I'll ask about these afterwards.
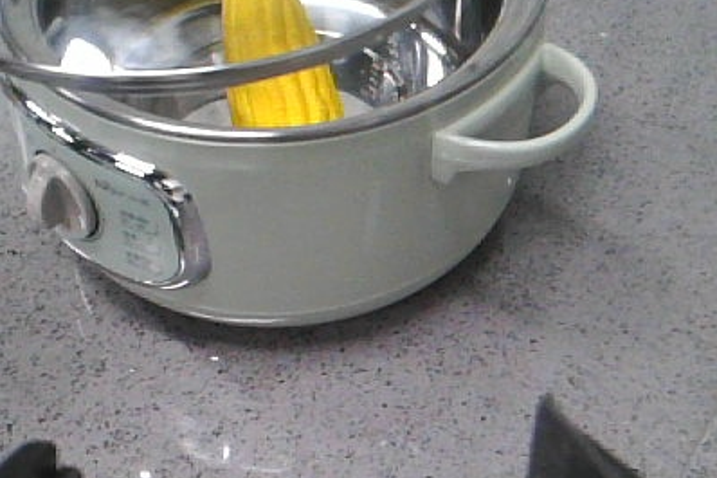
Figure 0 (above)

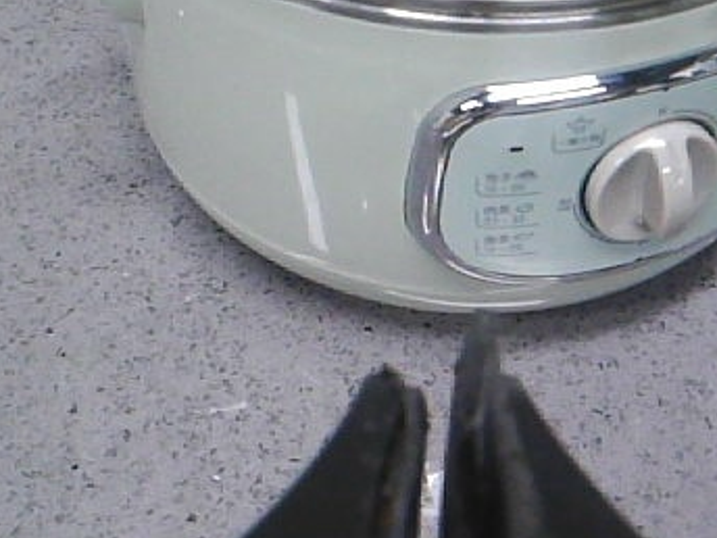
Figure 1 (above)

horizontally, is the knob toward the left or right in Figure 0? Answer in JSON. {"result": "left"}
